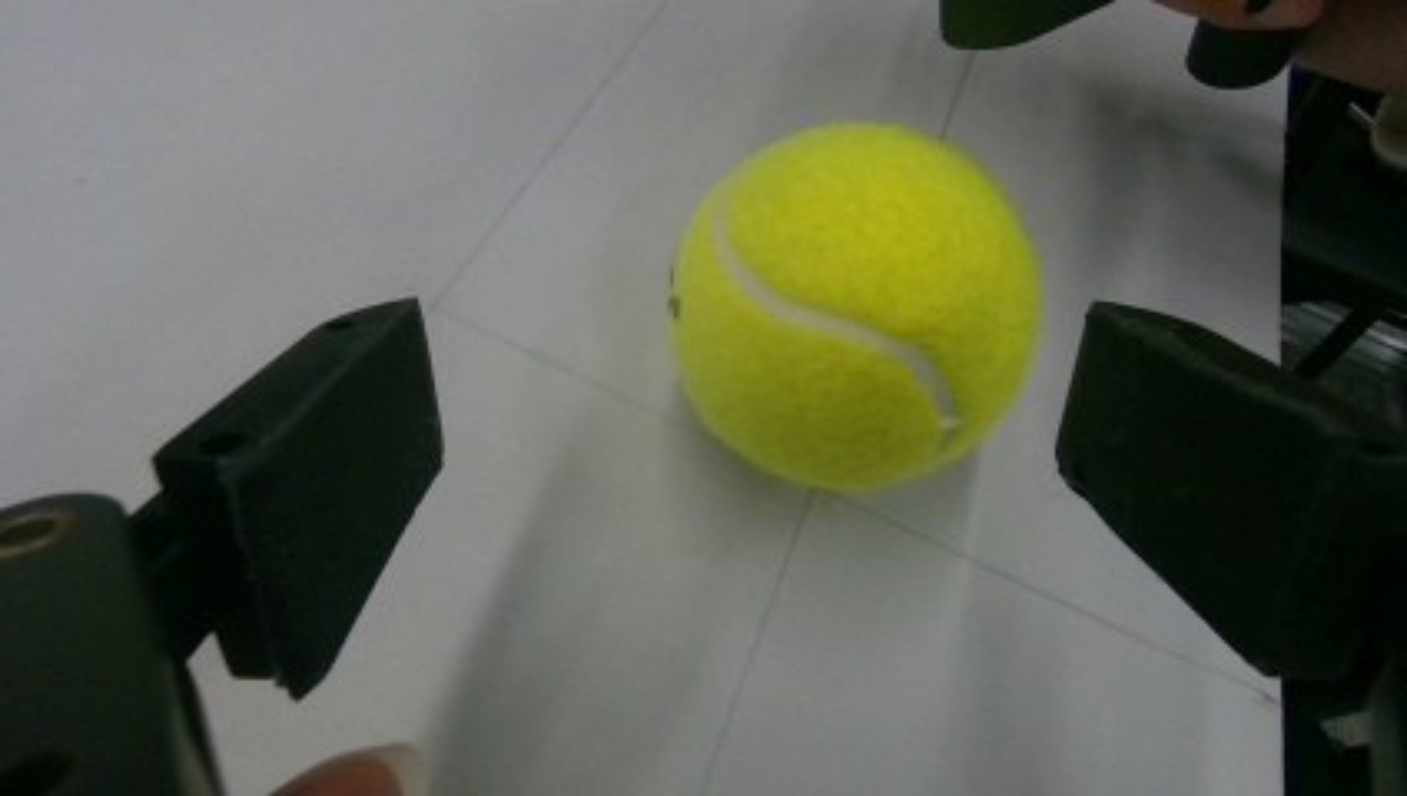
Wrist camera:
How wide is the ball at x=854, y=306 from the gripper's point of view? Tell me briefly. Around 6.0 centimeters, I'd say.
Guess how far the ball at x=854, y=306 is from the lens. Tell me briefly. Depth: 10.7 centimeters.
